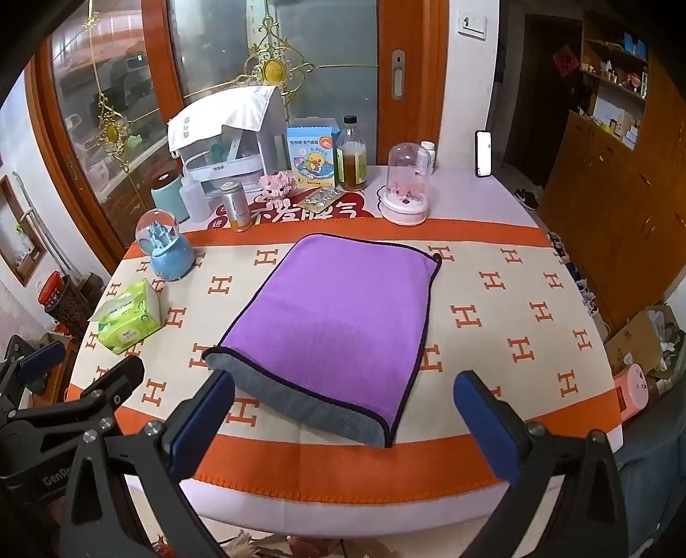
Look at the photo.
further back: the surface at (290, 187) or the surface at (392, 173) = The surface at (290, 187)
measured depth of the surface at (183, 488) = 23.9 cm
Distance (the surface at (317, 454), the surface at (179, 280)) = 43.6 cm
farther target (the surface at (179, 280), the surface at (317, 454)) = The surface at (179, 280)
distance camera to the surface at (361, 287) = 43.8 cm
distance from camera to the surface at (365, 94) = 60.8 cm
estimated 3D distance, the surface at (290, 187) to the surface at (183, 488) = 64.9 cm
